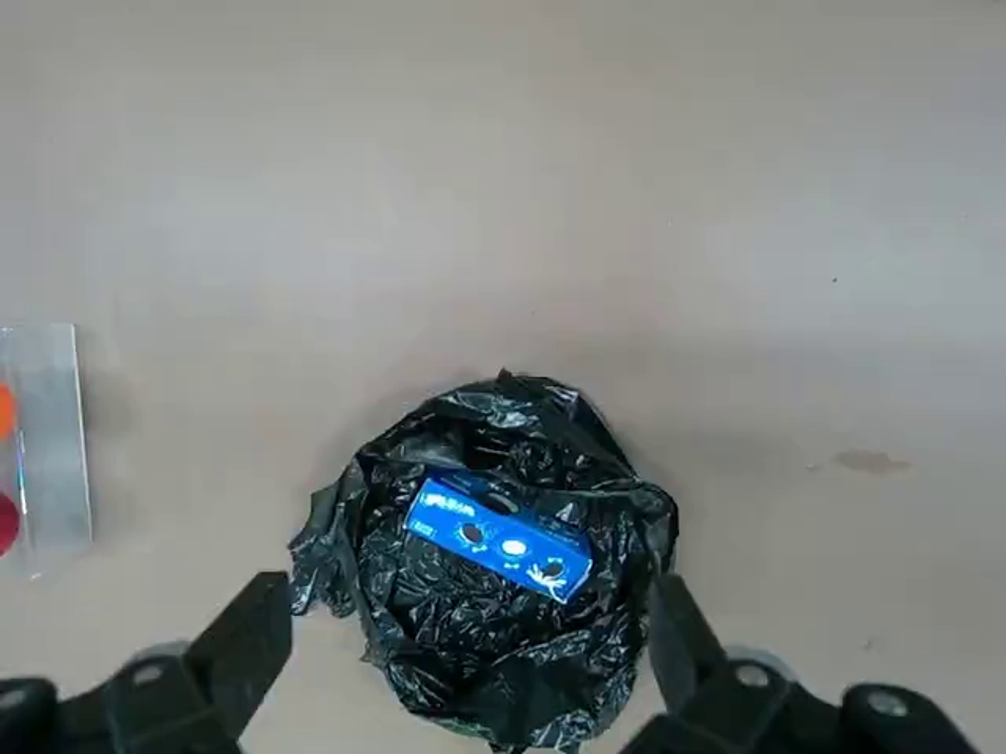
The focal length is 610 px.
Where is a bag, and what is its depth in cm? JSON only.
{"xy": [505, 614], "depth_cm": 63.7}
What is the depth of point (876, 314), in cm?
60.4
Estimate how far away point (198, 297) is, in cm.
59.3
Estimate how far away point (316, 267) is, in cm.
59.0
